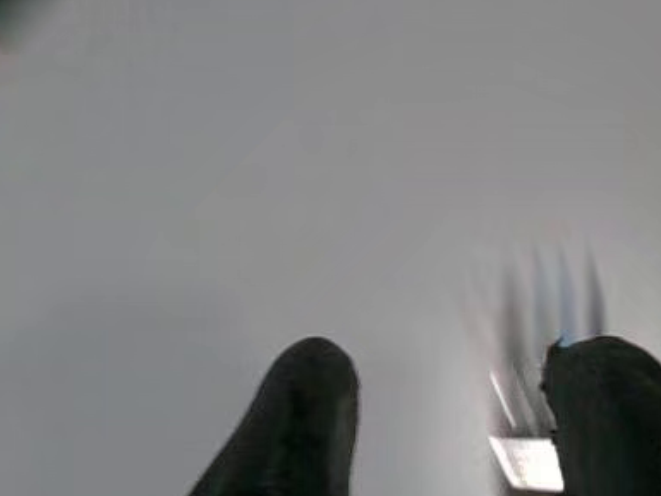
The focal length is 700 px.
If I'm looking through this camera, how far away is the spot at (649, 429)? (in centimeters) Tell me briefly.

That's 6.9 centimeters.

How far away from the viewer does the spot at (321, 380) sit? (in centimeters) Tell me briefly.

It's 8.7 centimeters away.

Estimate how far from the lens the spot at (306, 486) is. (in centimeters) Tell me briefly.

Approximately 7.0 centimeters.

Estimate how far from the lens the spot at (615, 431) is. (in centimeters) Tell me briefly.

About 7.2 centimeters from the camera.

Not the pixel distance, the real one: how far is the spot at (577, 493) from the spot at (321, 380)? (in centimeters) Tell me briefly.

I'd say 3.4 centimeters.

